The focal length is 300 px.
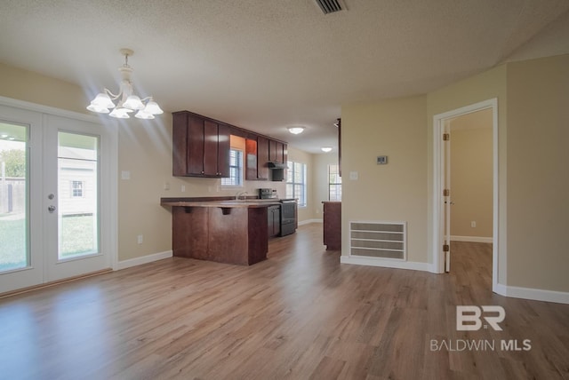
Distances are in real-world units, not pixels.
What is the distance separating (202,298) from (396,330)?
6.05 feet

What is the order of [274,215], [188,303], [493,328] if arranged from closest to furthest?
[493,328], [188,303], [274,215]

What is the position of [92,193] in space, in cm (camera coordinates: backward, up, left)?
(-400, -5, 253)

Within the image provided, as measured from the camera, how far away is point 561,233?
2.93 meters

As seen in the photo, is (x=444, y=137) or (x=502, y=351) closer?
(x=502, y=351)

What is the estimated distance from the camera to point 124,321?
251 cm

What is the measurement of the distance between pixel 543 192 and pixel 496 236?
607mm

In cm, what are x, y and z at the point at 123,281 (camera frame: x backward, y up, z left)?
(-362, -110, 193)

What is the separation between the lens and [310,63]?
3111 mm

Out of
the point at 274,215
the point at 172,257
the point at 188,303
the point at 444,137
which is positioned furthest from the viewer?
the point at 274,215

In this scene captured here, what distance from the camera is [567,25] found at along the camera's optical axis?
8.32 feet

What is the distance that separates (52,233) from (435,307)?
4241 millimetres

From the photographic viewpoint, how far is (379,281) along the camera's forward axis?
3609mm

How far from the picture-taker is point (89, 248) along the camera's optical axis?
3963mm

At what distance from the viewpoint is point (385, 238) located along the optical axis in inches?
171

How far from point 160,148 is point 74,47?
88.9 inches

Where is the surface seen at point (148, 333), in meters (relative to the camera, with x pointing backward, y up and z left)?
(-2.31, -1.09, 1.03)

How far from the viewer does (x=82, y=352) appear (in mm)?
2043

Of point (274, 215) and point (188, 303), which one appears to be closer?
point (188, 303)

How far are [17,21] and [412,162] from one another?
171 inches

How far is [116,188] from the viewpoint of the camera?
420 cm

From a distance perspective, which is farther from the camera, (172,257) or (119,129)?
(172,257)

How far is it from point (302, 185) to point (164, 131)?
5.93 m
